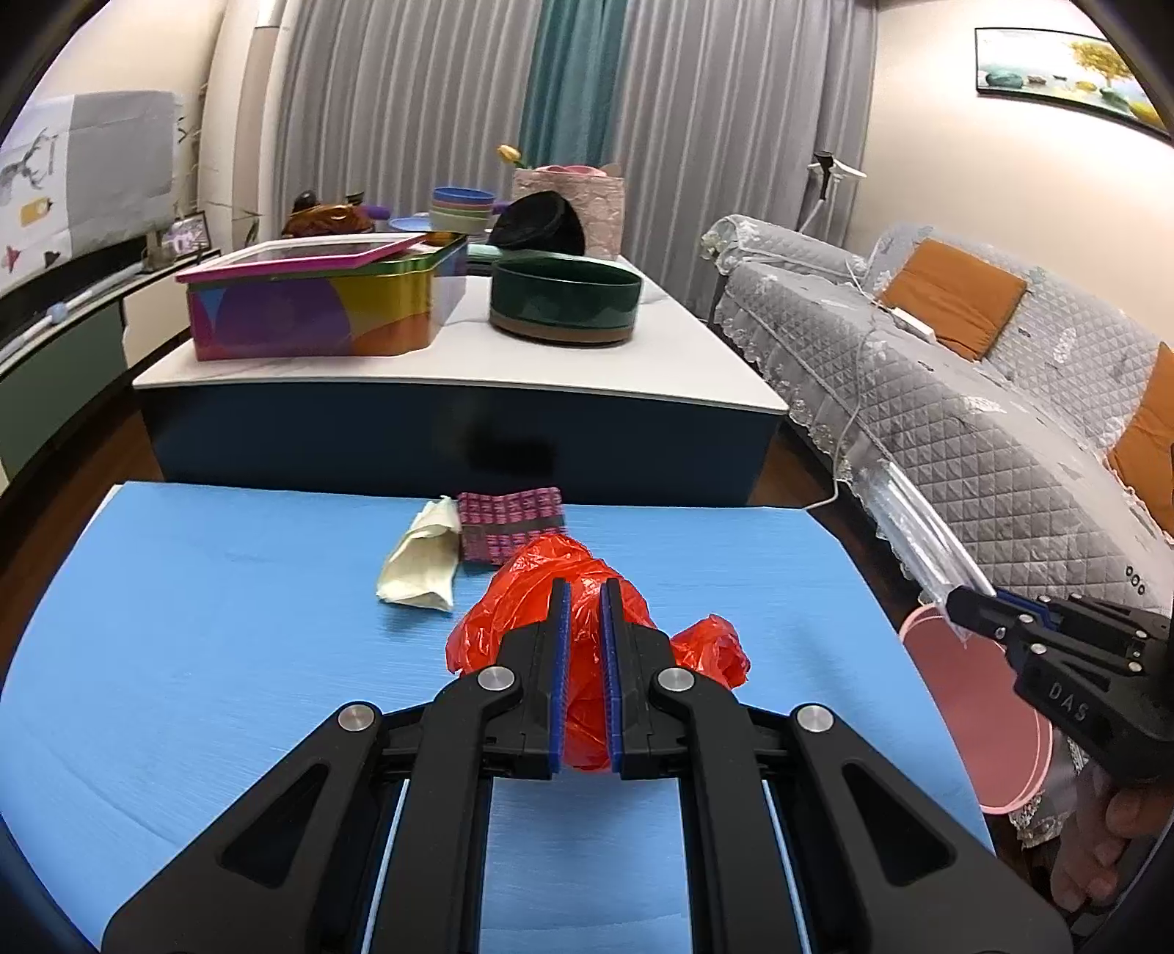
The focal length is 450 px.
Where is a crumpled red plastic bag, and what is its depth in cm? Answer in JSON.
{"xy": [529, 588], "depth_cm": 13.5}
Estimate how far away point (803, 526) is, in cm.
38.1
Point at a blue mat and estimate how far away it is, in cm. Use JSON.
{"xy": [221, 624], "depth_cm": 20.7}
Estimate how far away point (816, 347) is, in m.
1.019
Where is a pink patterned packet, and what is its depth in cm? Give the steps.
Pixel: (511, 522)
Edge pixels: (460, 531), (565, 524)
Size in the image = √((565 - 460)² + (531 - 524)²) = 105 px
Physical size ≈ 7.2 cm
Distance = focal length · physical size / size in the image = 450 · 7.2 / 105 = 30.9 cm
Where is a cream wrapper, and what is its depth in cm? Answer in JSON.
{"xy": [423, 558], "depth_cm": 25.7}
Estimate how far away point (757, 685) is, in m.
0.243
